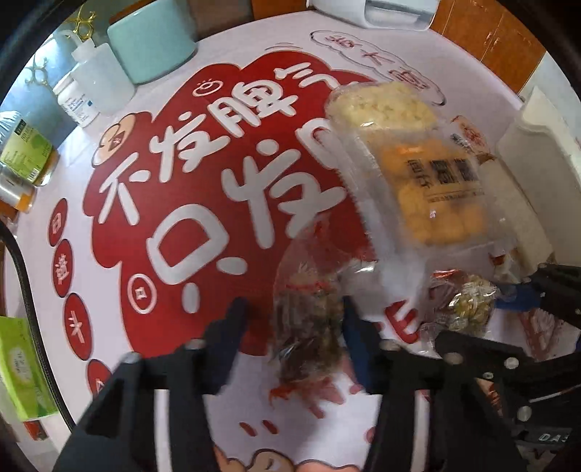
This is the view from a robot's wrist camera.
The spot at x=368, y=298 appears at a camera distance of 5 inches.
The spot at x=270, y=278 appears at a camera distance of 5 inches.
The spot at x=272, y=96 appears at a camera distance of 7 inches.
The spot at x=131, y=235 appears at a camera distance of 6 inches.
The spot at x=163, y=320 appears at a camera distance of 5 inches.
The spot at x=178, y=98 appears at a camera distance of 7 inches.
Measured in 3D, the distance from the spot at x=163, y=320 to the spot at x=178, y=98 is 9 inches.
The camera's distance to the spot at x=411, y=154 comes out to 4 inches.
